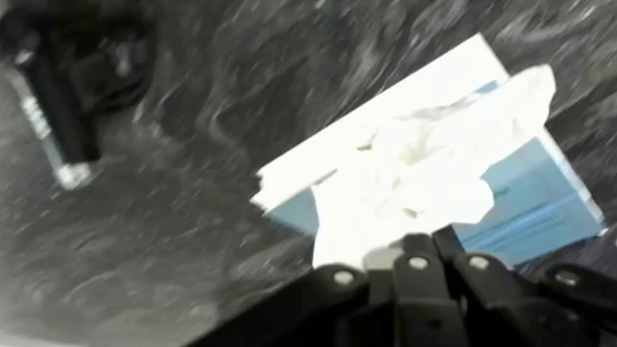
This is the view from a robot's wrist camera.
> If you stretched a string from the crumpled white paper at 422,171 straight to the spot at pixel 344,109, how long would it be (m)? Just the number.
0.150
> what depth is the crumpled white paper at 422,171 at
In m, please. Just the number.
0.151
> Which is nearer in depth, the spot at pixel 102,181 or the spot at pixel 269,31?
spot at pixel 269,31
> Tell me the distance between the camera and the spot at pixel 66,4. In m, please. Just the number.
0.219
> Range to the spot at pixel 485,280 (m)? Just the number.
0.119
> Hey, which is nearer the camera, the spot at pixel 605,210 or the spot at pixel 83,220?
spot at pixel 83,220
